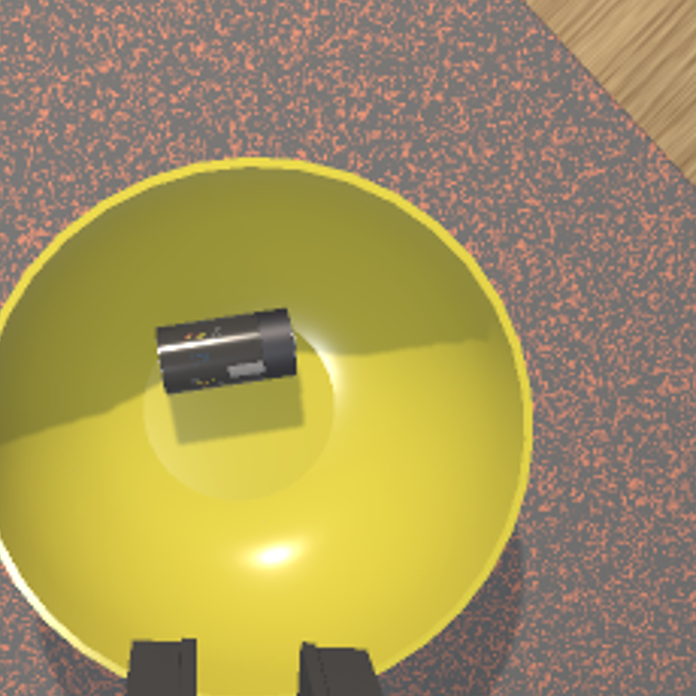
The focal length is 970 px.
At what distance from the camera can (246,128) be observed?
14.83 inches

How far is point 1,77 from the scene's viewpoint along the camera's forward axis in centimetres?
35.7

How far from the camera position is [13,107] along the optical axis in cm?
36.0

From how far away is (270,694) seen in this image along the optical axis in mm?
340

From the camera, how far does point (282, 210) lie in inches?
13.79

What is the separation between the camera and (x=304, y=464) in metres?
0.40

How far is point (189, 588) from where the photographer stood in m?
0.37

